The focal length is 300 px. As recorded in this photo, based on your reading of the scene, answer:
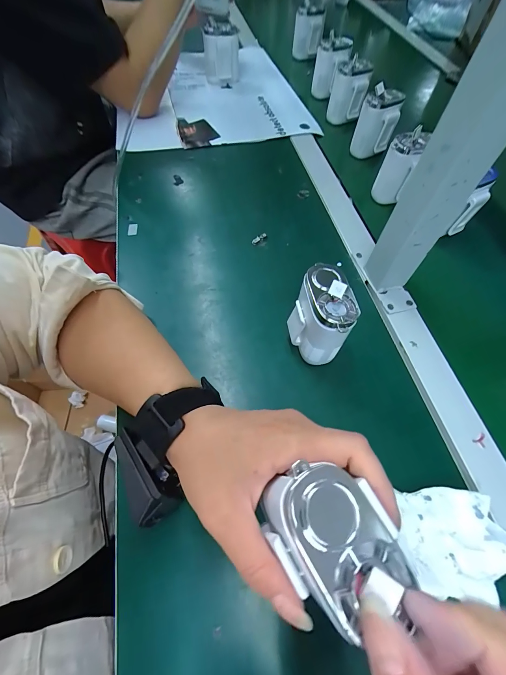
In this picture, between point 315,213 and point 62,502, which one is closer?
point 62,502

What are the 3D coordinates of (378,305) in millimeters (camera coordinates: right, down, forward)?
(146, -37, 346)

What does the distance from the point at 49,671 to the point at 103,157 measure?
0.783m

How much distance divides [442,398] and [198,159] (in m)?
0.507

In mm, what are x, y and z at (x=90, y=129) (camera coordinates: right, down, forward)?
(-328, -419, 601)

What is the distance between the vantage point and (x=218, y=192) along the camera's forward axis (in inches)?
17.81

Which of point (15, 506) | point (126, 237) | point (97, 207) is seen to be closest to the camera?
point (15, 506)

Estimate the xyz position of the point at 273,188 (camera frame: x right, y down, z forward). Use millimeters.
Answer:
(30, -223, 446)

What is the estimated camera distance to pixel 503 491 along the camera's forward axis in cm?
25.7

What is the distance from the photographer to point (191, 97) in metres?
0.552

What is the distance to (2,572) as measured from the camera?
163mm

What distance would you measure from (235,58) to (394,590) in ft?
2.763

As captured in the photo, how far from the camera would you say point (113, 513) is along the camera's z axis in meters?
0.294

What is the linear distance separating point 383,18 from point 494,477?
4.621ft

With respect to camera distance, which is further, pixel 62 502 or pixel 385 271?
pixel 385 271

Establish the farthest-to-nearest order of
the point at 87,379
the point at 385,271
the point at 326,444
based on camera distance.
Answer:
the point at 385,271 > the point at 87,379 > the point at 326,444

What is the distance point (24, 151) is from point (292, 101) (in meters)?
0.558

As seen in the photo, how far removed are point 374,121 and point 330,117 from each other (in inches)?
5.08

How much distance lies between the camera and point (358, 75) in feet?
1.628

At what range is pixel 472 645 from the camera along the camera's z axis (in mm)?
97

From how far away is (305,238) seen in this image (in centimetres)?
40.3

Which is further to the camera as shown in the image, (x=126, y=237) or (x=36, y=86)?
(x=36, y=86)

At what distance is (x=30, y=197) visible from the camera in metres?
0.617
